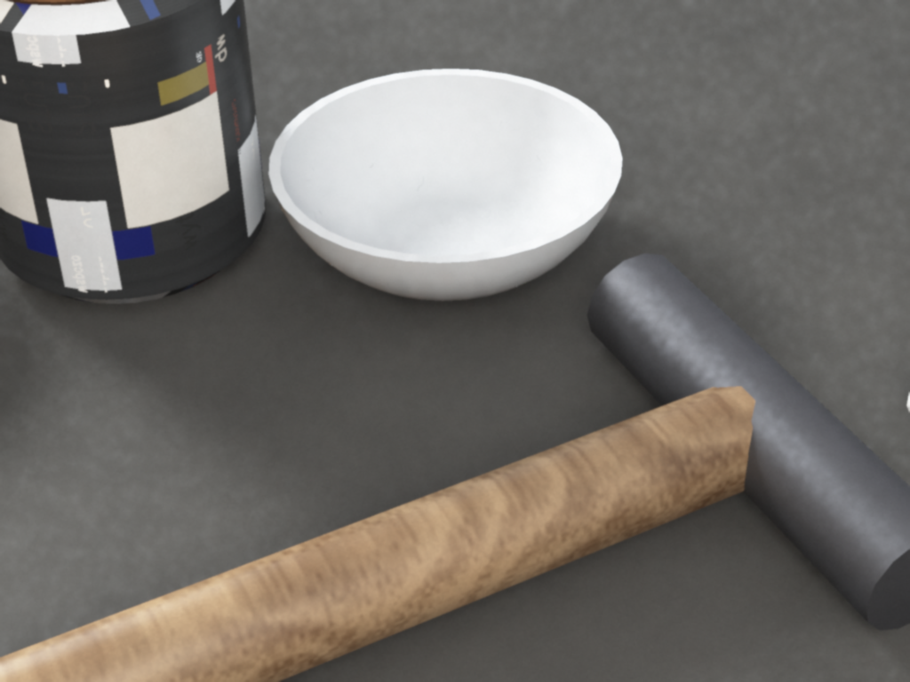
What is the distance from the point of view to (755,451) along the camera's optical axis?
0.364 meters

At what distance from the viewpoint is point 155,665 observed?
31.7 centimetres

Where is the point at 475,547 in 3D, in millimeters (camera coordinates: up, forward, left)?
(-43, 342, -4)

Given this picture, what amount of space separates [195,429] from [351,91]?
0.118 metres

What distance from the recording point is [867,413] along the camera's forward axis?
1.325ft

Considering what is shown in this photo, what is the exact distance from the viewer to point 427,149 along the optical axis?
0.479 meters

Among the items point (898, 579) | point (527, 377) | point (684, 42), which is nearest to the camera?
point (898, 579)

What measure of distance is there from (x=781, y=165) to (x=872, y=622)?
0.601ft

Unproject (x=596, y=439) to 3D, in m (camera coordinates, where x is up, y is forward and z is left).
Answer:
(-0.021, 0.362, -0.031)

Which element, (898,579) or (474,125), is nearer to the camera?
(898,579)

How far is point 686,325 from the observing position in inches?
15.36

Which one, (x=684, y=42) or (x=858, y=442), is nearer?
(x=858, y=442)

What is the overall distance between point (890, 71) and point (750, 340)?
182 mm

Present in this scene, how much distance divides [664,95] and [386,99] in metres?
0.098

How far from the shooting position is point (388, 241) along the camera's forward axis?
456mm

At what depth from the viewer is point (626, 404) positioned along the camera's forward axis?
40.8 cm

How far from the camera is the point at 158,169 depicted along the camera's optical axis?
41.4 centimetres
